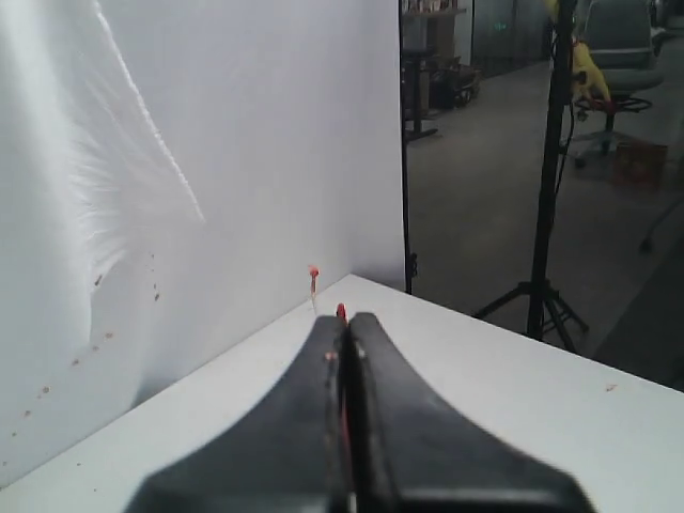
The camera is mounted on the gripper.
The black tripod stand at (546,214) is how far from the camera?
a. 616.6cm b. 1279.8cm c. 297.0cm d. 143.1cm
d.
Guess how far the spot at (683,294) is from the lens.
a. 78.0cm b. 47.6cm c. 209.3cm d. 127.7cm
c.
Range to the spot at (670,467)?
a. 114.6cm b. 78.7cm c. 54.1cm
c.
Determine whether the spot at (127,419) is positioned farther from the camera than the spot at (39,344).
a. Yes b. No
a.
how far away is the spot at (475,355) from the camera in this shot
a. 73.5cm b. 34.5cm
a.
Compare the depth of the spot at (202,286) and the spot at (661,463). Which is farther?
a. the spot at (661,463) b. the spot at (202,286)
b.
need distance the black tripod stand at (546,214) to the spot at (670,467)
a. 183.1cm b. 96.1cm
b.
